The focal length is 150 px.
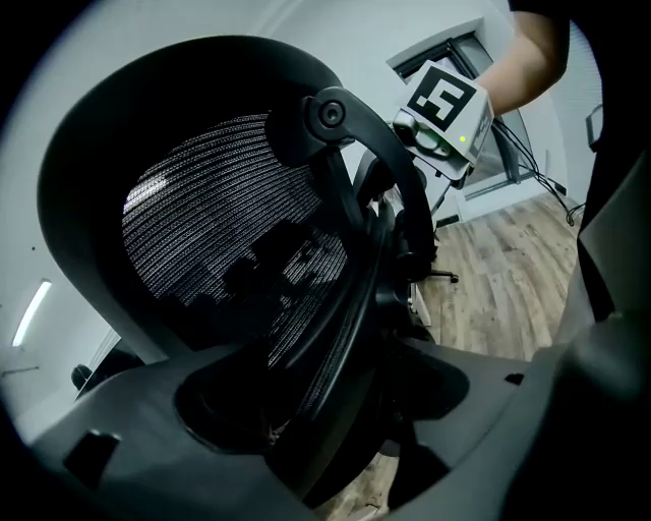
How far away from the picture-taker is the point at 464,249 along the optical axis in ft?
3.838

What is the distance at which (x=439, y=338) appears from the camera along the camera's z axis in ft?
2.854

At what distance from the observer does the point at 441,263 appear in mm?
1282

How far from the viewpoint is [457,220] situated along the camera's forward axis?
1.444 m

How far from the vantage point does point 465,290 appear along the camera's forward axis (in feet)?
3.077

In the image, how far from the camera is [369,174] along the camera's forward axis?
0.179m

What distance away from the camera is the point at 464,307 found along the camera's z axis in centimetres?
86.3

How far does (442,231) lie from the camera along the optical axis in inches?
60.69

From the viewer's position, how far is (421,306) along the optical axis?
968 millimetres
